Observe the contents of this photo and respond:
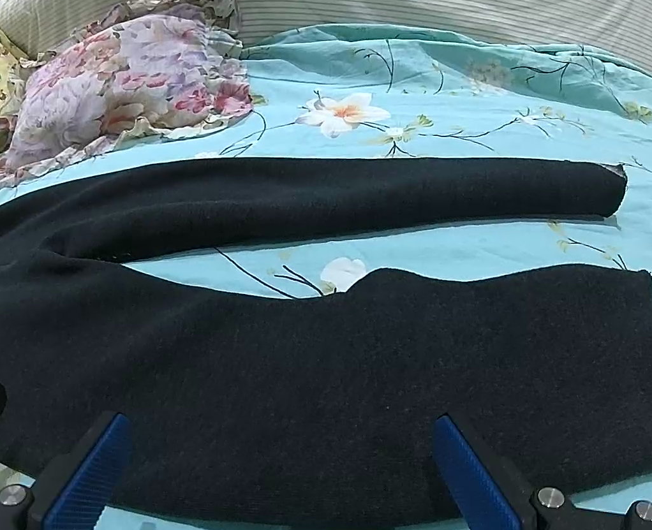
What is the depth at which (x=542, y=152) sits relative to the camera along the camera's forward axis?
1.000ft

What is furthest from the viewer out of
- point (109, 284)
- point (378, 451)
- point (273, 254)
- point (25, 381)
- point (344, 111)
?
point (344, 111)

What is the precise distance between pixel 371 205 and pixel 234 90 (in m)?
0.336

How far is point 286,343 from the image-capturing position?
0.574ft

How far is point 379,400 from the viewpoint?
14.3 cm

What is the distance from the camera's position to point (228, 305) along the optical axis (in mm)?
198

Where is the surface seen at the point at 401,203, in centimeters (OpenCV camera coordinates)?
(4.8, -3.9, 24.7)

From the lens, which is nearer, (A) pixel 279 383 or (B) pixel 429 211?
(A) pixel 279 383

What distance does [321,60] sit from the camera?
49.6cm

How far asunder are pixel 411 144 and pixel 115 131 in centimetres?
38.4

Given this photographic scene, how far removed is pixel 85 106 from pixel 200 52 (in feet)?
0.581

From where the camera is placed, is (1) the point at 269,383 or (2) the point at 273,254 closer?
(1) the point at 269,383

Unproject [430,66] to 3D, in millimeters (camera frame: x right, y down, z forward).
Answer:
(147, -273, 477)

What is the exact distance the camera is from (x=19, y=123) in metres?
0.463

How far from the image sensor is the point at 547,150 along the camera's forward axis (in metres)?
0.306

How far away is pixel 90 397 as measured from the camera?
0.503ft

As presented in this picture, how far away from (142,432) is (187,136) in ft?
1.248

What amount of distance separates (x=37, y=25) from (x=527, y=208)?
2.650 ft

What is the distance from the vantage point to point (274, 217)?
26.0 cm

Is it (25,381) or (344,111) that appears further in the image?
(344,111)

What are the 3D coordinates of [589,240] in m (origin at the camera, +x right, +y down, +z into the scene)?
(0.169, -0.020, 0.210)

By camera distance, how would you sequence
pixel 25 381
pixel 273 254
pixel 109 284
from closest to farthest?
pixel 25 381, pixel 109 284, pixel 273 254

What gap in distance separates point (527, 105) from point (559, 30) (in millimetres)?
250
